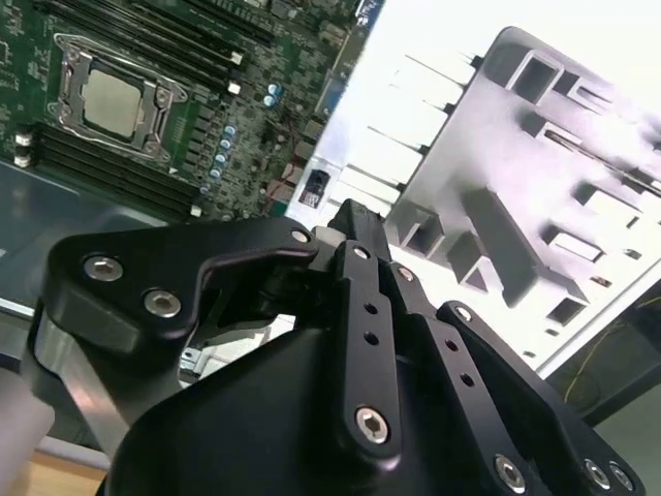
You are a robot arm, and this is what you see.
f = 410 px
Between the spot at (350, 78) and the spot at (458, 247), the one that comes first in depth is the spot at (350, 78).
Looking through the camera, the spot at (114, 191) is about 14.5 in away.
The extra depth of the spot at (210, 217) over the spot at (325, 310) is 10.8 in.
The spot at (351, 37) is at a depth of 7.9 in.
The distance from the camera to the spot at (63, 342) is 2.9 in.
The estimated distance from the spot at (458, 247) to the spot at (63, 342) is 14.4 in.
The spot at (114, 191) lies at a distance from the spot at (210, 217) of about 3.5 in.
